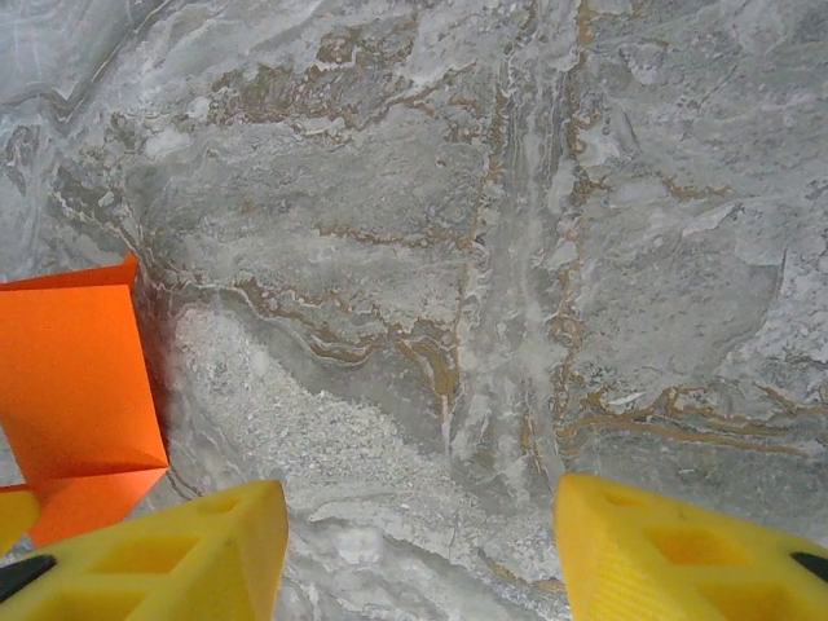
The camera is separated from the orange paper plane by 27cm.
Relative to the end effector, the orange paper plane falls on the left.
